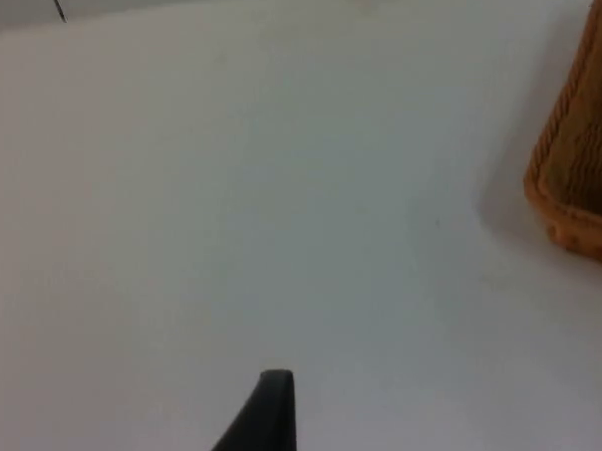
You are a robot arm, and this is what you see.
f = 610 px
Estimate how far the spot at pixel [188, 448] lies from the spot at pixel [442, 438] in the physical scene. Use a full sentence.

The direct distance between the spot at pixel [442, 438] and the spot at pixel [188, 448] works out to 0.173 m.

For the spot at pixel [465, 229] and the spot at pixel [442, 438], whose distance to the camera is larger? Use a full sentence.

Ranking the spot at pixel [465, 229] and the spot at pixel [442, 438] by depth, the farther comes out as the spot at pixel [465, 229].

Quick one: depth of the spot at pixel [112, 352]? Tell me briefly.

The spot at pixel [112, 352] sits 0.452 m from the camera.

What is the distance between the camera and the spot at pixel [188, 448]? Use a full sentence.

The spot at pixel [188, 448] appears at a camera distance of 0.415 m.

